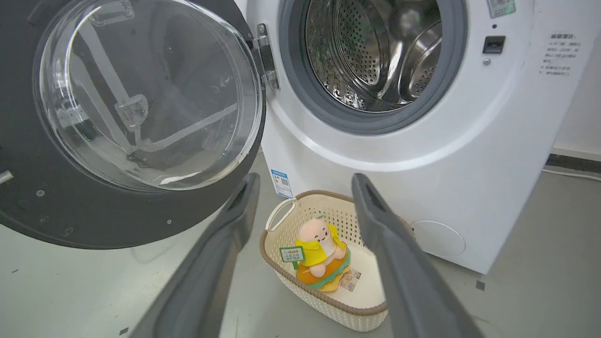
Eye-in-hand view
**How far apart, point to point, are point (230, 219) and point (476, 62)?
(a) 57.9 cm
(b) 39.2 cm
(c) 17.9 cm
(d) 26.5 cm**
(b)

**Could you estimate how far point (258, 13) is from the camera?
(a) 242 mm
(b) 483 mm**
(b)

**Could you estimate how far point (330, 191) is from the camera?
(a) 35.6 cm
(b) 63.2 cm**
(b)

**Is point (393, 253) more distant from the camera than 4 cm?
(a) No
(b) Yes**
(b)

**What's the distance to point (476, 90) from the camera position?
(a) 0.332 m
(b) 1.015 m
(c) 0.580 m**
(a)

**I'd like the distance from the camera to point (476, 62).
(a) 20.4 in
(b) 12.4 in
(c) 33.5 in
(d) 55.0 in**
(b)

